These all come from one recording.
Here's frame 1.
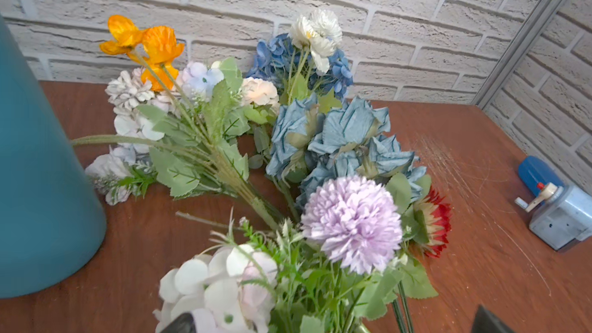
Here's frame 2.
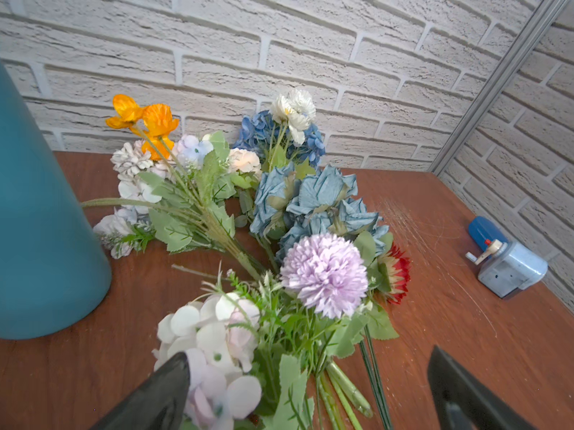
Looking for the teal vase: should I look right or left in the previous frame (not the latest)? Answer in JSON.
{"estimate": "left"}
